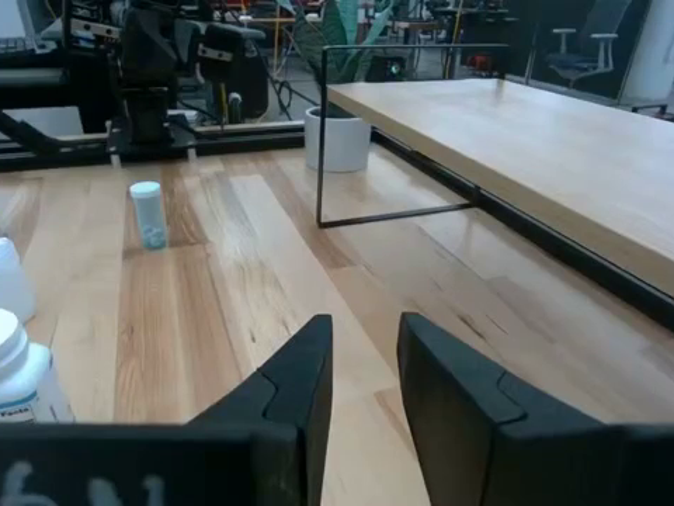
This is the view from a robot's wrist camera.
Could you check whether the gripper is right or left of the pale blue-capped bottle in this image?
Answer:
right
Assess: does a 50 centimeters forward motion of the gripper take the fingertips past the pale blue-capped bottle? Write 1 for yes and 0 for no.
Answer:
1
